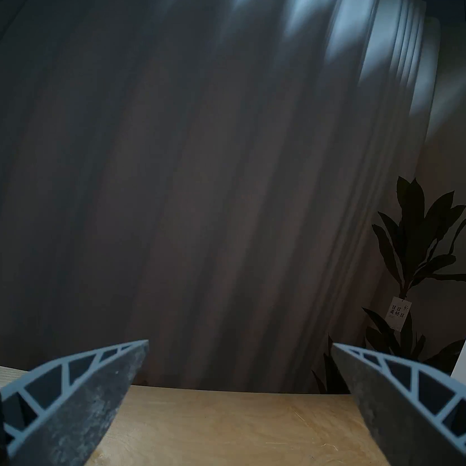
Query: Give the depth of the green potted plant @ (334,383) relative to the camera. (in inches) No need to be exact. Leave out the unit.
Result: 44
